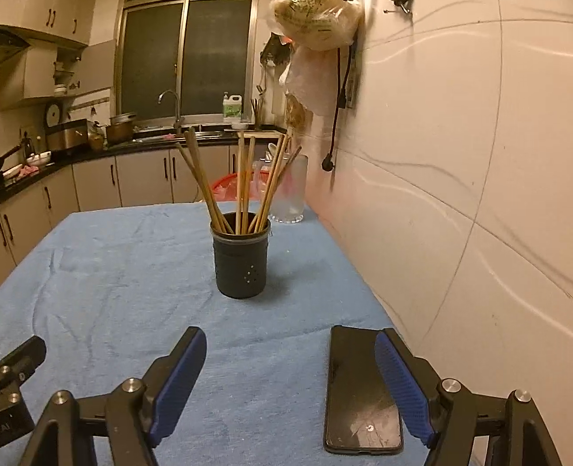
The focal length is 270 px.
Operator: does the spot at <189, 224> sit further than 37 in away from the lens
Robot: No.
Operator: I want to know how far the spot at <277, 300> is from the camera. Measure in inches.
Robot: ~14.5 in.
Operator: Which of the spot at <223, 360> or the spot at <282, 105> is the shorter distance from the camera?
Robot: The spot at <223, 360>.
